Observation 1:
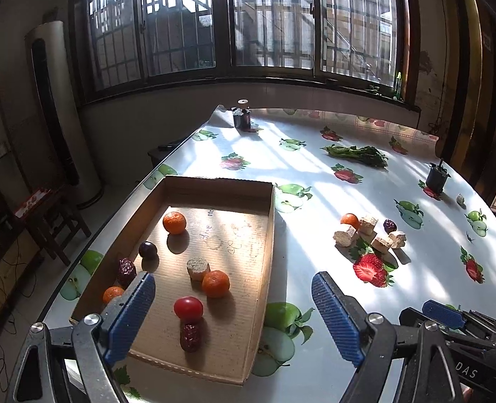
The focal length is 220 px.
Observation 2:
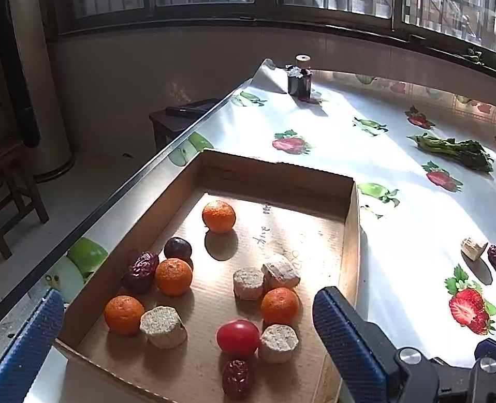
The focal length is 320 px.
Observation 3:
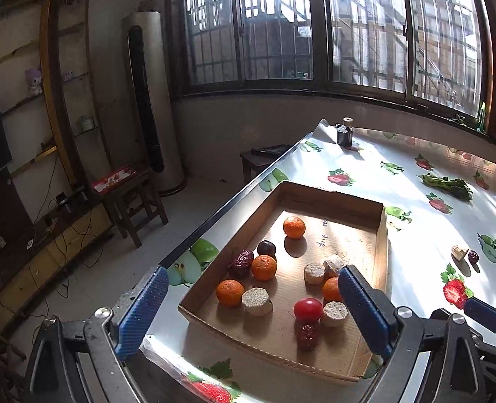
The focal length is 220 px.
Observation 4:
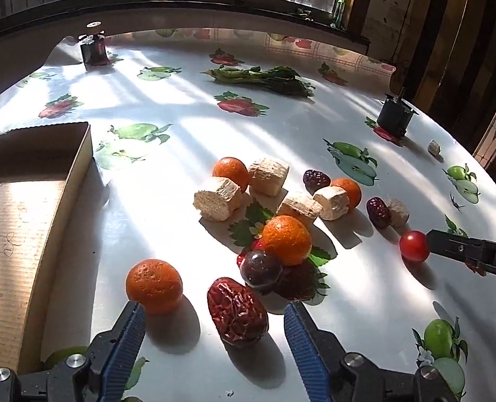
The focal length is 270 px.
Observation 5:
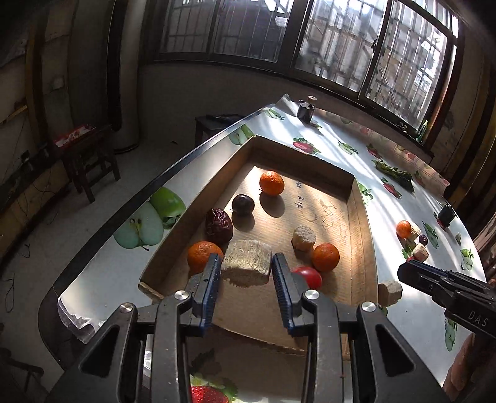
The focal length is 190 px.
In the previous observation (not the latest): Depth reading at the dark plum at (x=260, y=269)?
About 16.5 centimeters from the camera.

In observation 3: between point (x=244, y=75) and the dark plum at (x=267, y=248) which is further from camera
Probably point (x=244, y=75).

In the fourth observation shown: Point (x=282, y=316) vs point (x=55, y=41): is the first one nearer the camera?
yep

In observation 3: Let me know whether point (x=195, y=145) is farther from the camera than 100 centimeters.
yep

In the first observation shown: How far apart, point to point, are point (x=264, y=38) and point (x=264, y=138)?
My estimate is 104.8 centimeters.

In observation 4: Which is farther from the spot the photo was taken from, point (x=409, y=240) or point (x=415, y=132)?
Point (x=415, y=132).

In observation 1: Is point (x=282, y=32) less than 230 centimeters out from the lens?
yep

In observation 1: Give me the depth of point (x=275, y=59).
It's about 123.4 centimeters away.

